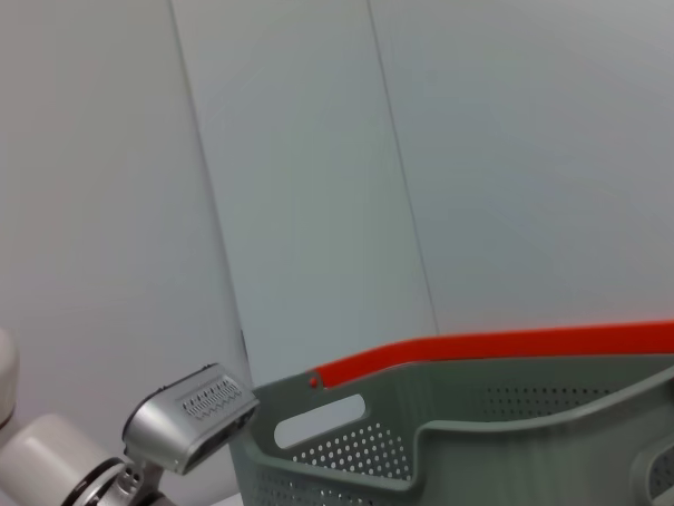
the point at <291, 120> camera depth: 866 millimeters
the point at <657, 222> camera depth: 529 millimeters
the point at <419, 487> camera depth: 371 millimeters
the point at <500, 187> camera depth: 639 millimeters
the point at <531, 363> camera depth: 609 millimeters
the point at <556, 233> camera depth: 600 millimeters
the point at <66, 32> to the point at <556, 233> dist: 701 millimeters
